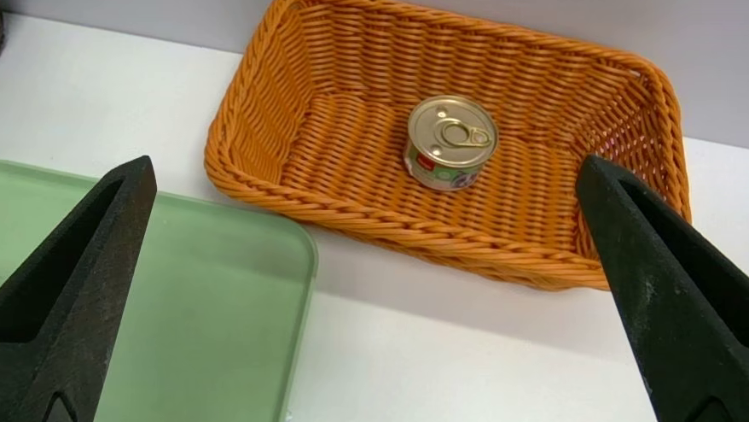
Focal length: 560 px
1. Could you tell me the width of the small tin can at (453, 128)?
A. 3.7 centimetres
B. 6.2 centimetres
B
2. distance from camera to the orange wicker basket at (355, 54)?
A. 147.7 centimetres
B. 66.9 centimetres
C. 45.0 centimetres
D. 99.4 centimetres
C
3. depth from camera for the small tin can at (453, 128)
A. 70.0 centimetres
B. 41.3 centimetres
B
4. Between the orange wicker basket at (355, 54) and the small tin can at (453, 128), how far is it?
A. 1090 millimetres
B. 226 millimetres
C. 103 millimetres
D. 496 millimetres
C
